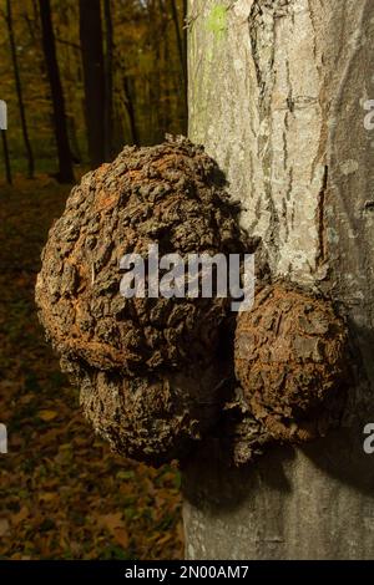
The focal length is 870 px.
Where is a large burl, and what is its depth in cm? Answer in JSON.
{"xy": [141, 336], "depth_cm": 89.0}
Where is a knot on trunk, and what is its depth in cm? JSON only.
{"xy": [292, 362], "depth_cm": 85.3}
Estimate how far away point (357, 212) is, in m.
0.84
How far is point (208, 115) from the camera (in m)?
0.92
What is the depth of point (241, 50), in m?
0.87
